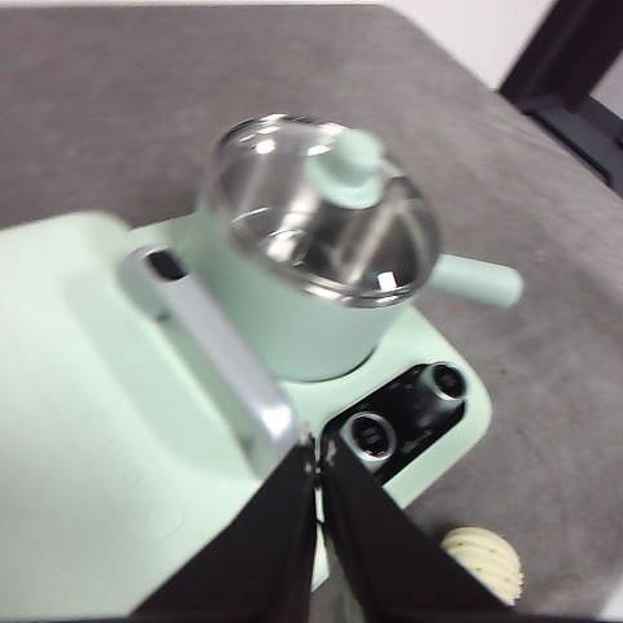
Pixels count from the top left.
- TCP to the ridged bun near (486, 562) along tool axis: 7.8 in
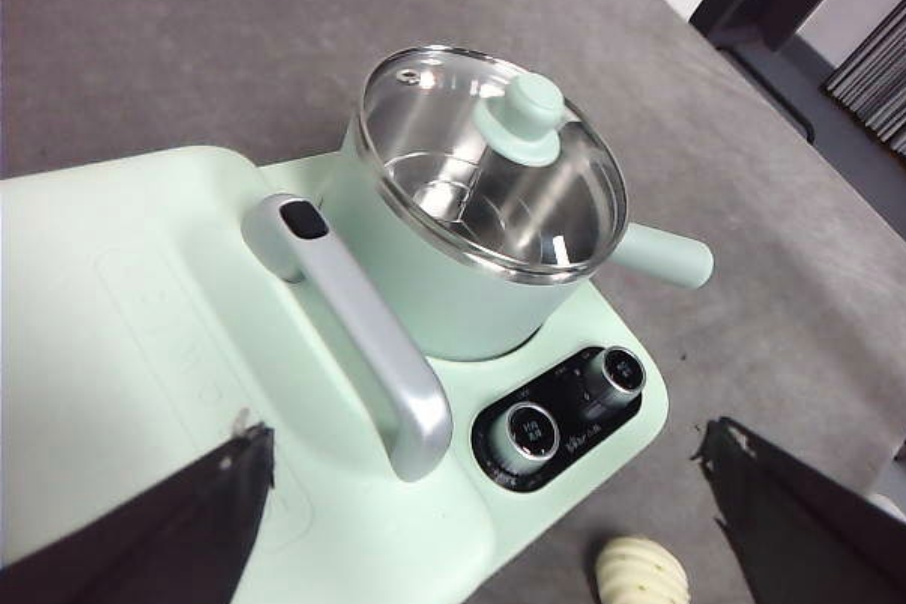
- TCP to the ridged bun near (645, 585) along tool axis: 7.8 in
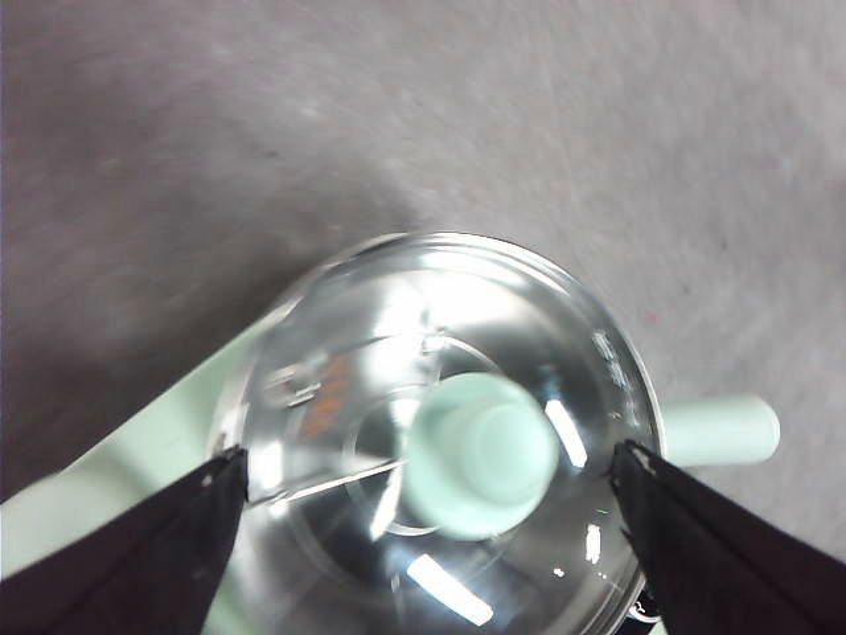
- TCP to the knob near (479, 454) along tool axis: 1.4 in
